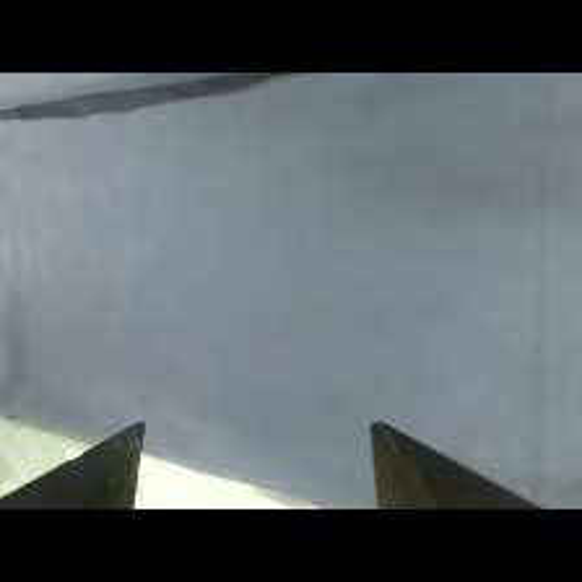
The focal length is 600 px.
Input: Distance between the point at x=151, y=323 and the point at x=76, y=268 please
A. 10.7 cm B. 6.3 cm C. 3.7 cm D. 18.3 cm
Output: B
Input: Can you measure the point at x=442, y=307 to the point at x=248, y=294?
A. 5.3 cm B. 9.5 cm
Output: B
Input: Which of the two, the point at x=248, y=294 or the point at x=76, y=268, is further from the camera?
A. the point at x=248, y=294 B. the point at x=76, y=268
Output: B
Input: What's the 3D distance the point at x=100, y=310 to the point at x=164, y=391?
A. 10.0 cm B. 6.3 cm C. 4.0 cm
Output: B
